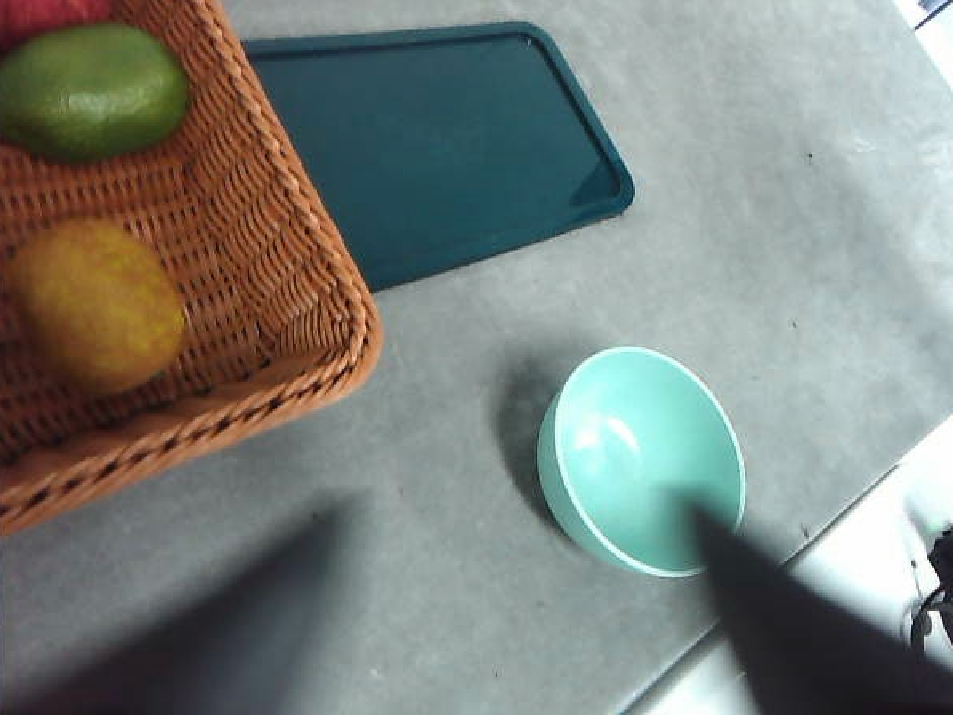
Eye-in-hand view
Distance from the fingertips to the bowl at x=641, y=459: 316 mm.
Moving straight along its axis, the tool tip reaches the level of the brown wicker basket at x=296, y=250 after 216 mm.
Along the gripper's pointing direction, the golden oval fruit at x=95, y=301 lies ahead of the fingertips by 158 mm.
